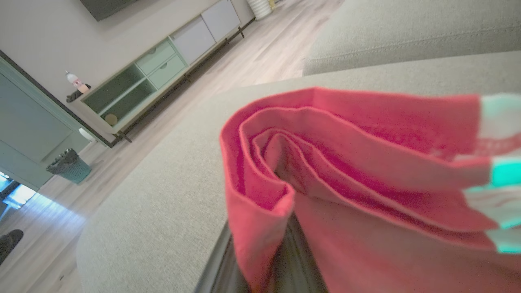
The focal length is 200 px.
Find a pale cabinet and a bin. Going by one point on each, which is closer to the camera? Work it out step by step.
Pale cabinet: at (142, 77), depth ≈ 185.2 cm
Bin: at (69, 165), depth ≈ 160.0 cm
Compare the depths: 160.0 < 185.2
Closer: bin
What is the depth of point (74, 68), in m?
1.591
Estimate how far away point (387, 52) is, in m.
0.372
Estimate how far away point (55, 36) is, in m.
1.478
